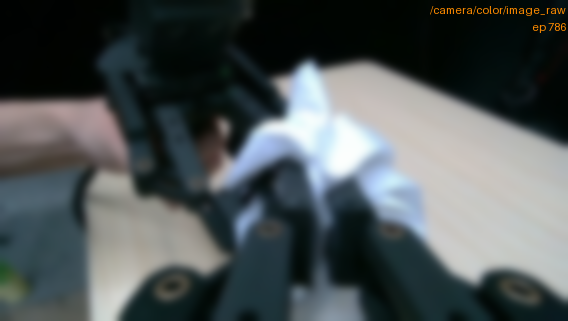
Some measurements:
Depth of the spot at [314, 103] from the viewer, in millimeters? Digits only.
98

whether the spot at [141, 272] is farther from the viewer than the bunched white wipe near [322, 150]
Yes

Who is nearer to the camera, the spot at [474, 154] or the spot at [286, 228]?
spot at [286, 228]

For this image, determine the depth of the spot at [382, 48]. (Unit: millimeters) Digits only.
1400

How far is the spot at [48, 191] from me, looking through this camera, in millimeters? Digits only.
1261

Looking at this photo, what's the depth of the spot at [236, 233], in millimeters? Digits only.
101

